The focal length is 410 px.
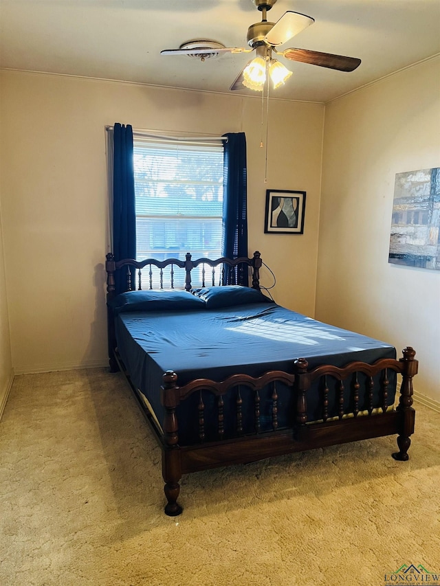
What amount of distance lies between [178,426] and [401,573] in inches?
45.6

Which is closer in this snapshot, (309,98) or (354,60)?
(354,60)

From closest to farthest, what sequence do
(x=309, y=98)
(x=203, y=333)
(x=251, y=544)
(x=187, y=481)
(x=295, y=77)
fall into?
(x=251, y=544)
(x=187, y=481)
(x=203, y=333)
(x=295, y=77)
(x=309, y=98)

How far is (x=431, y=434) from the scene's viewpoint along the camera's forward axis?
287 centimetres

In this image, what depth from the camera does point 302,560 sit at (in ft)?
5.85

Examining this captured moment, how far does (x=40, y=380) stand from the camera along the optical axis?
12.4ft

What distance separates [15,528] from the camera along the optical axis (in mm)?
1955

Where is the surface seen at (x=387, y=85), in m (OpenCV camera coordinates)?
(1.49, -1.85, 3.63)

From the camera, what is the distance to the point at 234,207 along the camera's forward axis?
4.23m

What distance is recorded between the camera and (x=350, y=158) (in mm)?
4180

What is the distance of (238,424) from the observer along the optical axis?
2207 millimetres

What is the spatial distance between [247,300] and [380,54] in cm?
231

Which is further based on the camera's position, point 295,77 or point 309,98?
point 309,98

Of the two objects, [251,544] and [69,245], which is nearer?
[251,544]

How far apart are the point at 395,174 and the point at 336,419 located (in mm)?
2311

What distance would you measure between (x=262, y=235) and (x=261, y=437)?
2724mm

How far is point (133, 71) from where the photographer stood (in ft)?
11.8

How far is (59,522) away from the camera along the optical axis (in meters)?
2.01

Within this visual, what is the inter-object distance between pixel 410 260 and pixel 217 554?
2.73m

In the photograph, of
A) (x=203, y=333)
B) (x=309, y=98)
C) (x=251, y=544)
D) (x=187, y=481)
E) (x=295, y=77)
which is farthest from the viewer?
(x=309, y=98)

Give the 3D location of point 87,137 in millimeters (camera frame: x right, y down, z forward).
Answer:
(-1251, -1468, 3855)

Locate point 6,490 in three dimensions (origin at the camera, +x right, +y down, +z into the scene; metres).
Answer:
(-1.17, 1.08, 2.23)

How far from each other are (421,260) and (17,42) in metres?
3.53
